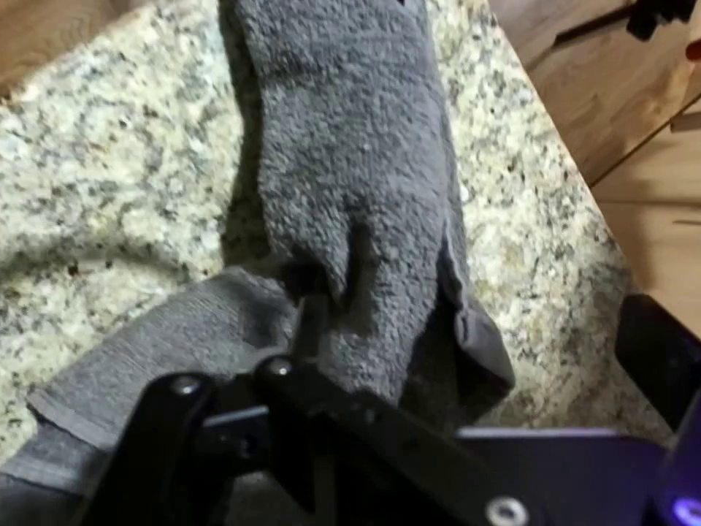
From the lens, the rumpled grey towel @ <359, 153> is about 204 mm away.
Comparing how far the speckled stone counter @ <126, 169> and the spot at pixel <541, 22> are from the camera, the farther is the spot at pixel <541, 22>.
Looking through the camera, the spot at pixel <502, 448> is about 91 mm away.
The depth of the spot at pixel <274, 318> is 255 mm.
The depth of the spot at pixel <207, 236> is 285 mm.
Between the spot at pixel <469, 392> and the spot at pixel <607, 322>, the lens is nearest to the spot at pixel <469, 392>.
